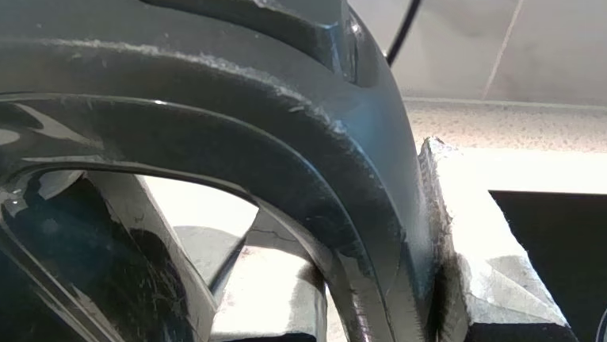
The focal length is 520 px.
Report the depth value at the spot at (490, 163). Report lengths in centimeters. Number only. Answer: 45.9
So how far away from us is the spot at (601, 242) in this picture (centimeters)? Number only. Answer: 42.0
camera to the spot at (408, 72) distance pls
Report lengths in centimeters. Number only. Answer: 40.0
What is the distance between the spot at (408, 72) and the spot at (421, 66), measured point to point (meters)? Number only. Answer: 0.011
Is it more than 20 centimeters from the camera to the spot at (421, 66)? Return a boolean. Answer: true
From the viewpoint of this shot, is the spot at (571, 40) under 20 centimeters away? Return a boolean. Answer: false
